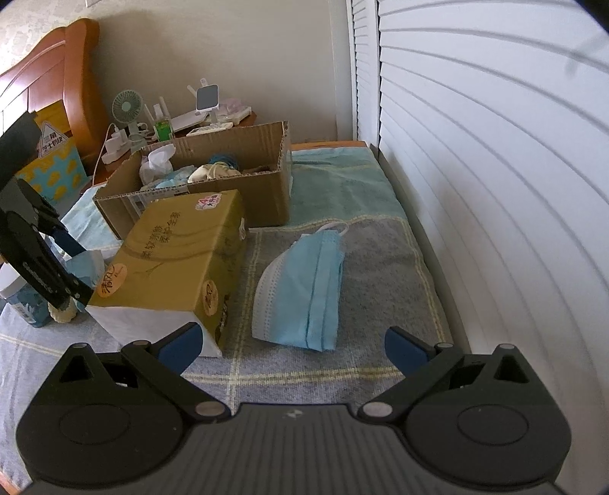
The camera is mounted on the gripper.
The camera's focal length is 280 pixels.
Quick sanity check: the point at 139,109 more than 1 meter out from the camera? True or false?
false

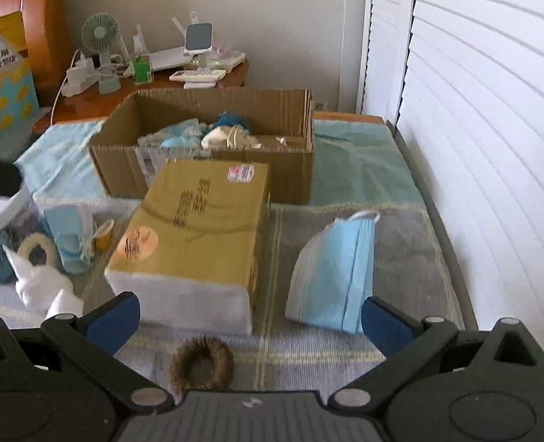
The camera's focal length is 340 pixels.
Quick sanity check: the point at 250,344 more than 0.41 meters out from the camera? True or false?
false

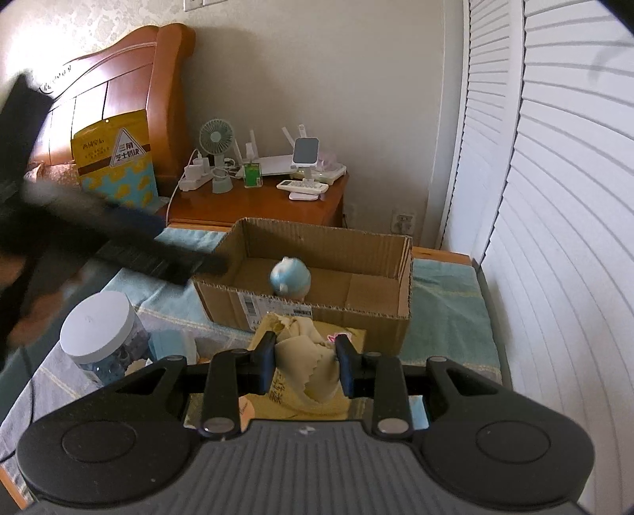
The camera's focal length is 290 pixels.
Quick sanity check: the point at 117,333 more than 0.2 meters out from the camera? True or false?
true

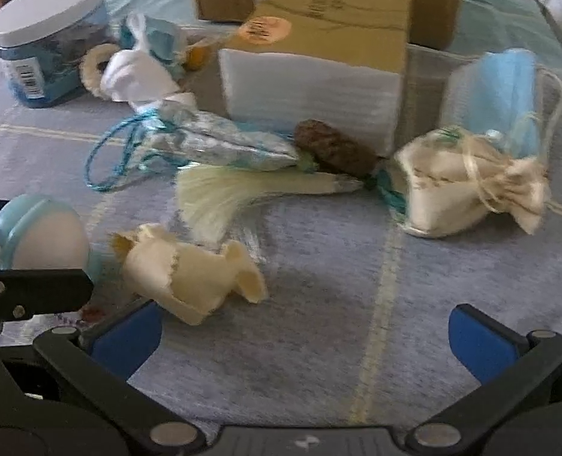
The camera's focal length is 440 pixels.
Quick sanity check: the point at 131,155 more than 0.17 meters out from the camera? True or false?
true

